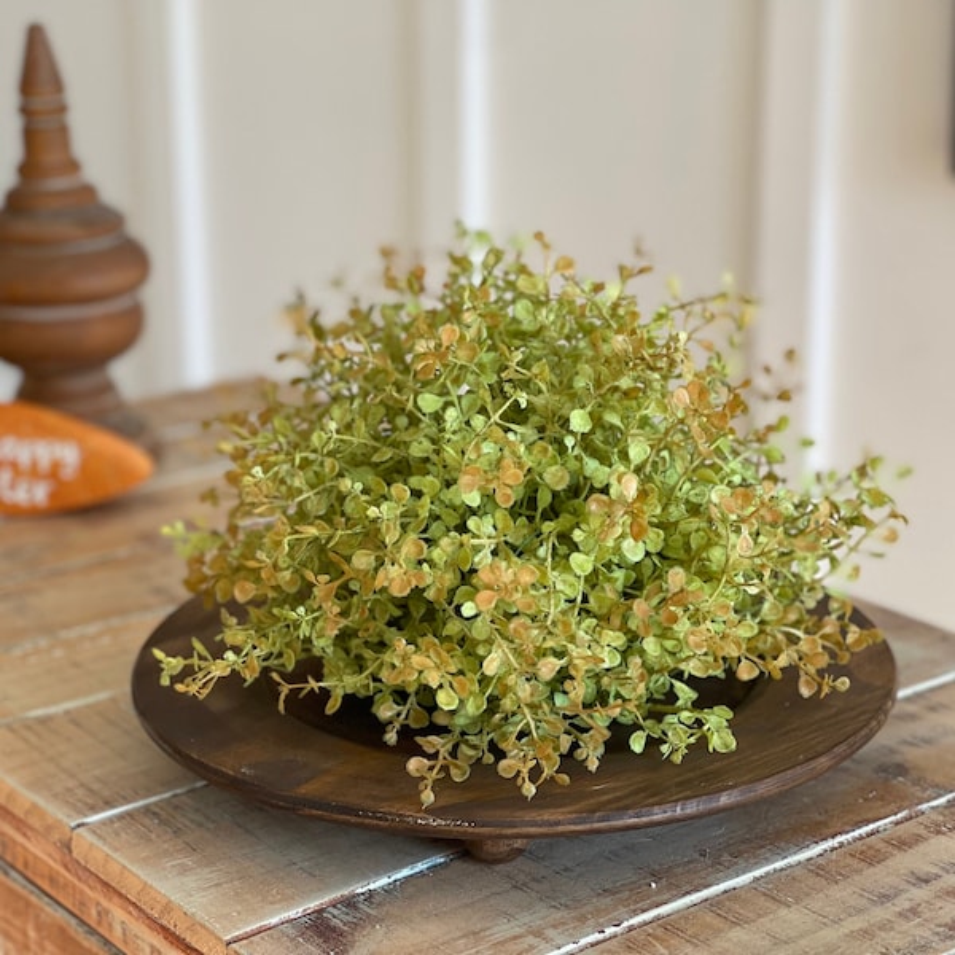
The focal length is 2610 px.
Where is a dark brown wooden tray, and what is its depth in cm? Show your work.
Location: (495, 802)
Endpoints: (145, 726), (845, 758)
Span in pixels = √((845 - 145)² + (758 - 726)²) = 701 px
Actual span ≈ 29.5 cm
Distance = focal length · actual span / span in pixels = 2610 · 29.5 / 701 = 109.8 cm
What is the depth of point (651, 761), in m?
1.102
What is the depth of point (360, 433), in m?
1.138
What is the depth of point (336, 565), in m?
1.135
